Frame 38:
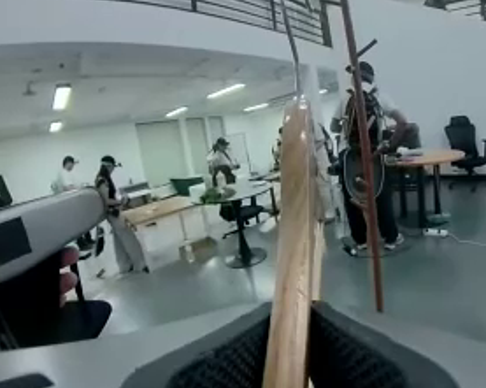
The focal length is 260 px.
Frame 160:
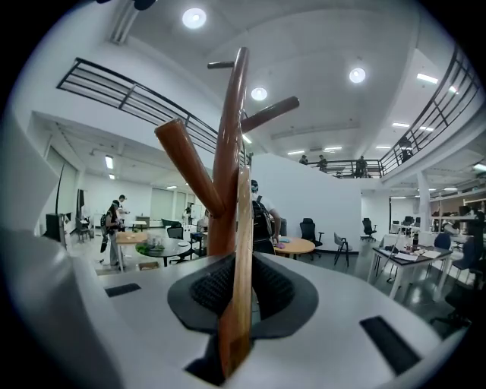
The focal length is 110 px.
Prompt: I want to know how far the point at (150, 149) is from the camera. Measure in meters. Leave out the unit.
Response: 2.02

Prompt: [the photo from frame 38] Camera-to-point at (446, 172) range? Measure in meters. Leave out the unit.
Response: 4.19

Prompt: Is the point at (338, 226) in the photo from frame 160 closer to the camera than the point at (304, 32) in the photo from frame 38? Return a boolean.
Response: true

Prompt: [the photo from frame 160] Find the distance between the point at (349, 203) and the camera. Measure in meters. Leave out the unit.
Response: 3.21

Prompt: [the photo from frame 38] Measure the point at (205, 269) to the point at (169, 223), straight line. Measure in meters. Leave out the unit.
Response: 1.99

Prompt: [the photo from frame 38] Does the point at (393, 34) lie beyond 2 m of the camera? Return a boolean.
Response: true

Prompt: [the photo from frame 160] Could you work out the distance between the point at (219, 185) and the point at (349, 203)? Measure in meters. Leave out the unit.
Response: 4.85

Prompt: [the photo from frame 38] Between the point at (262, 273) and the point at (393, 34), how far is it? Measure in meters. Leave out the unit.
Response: 4.80

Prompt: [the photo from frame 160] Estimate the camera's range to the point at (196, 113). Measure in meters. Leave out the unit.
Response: 2.81

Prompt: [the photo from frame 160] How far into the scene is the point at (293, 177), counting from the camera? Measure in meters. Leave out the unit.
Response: 4.21

